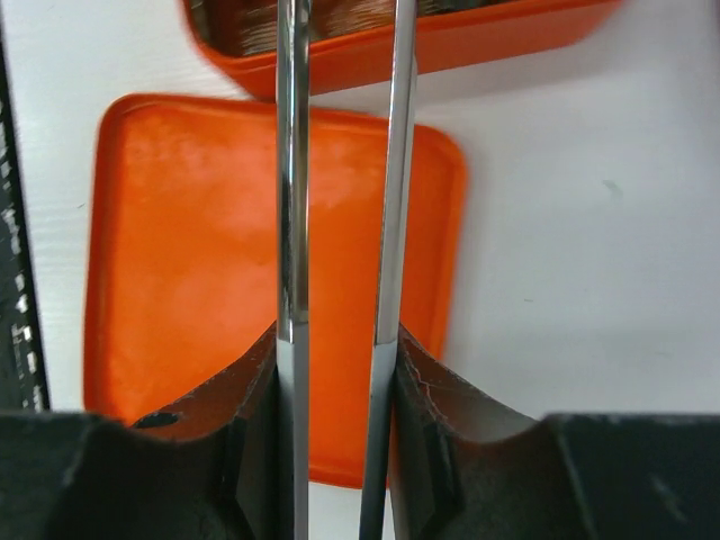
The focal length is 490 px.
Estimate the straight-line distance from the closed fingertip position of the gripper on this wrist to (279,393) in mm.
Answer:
55

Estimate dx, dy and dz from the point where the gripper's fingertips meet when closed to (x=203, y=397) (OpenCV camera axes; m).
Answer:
(-0.020, 0.005, -0.065)

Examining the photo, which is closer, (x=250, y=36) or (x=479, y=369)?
(x=250, y=36)

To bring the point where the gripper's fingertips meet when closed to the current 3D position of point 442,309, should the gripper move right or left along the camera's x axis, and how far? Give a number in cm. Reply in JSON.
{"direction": "right", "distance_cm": 4.8}

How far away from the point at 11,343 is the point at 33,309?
2.4 centimetres

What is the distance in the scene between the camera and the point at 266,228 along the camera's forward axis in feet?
0.81

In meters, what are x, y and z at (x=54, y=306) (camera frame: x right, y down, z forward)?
(-0.170, 0.020, 0.263)

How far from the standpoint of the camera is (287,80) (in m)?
0.09

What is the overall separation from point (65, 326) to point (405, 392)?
0.24 metres

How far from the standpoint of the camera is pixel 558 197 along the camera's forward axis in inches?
9.43

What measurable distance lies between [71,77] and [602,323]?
30.0cm

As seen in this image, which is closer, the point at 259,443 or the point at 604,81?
the point at 259,443

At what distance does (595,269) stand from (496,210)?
56 mm

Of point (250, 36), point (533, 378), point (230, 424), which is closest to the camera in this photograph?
point (230, 424)

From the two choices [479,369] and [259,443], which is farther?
[479,369]

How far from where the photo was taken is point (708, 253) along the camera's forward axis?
0.782ft

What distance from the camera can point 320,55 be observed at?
0.625 feet

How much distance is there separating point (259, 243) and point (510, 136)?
135 mm

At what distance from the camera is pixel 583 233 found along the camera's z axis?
24.1 cm

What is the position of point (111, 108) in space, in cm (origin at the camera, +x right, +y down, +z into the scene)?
(-12.4, -8.1, 23.7)

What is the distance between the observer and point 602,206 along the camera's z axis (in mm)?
239

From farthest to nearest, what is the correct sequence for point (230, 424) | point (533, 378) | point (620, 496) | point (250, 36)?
point (533, 378)
point (250, 36)
point (230, 424)
point (620, 496)

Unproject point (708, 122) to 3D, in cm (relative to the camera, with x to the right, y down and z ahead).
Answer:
(16.2, -6.9, 23.1)

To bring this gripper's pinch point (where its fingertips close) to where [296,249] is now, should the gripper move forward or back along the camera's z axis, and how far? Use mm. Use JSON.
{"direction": "back", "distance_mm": 54}

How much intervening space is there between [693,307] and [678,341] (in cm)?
1.8

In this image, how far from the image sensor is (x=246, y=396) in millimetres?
85

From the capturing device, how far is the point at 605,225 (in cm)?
24.0
